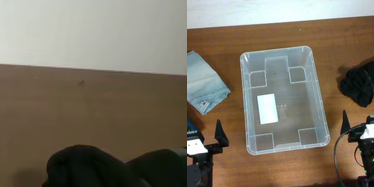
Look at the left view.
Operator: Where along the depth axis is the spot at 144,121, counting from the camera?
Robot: 20.6in
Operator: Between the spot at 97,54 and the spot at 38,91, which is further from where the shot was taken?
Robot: the spot at 97,54
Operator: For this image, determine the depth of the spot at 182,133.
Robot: 20.1in
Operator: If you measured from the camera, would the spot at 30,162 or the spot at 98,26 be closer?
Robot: the spot at 30,162
